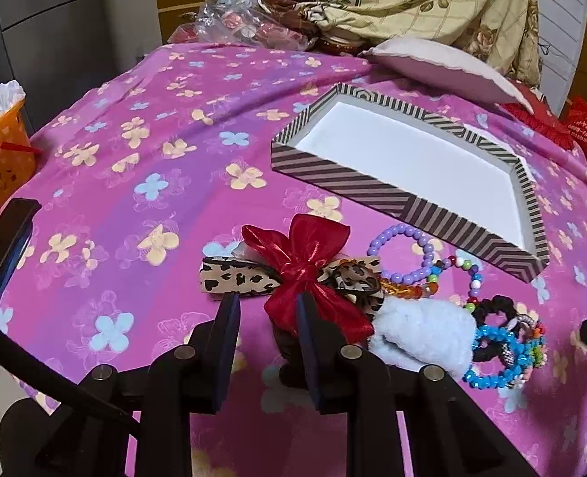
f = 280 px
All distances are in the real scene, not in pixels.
Query: How far off is the point at (348, 199) from the point at (116, 200)?
Result: About 9.8 in
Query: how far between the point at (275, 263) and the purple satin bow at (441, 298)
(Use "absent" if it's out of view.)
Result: absent
Query: Distance, the red satin bow at (305, 269) to the point at (237, 410)? (Use "absent" if it's out of view.)
Result: About 4.1 in
Query: Tell me which of the point at (138, 21) and the point at (472, 242) sits nearer to the lens.
Result: The point at (472, 242)
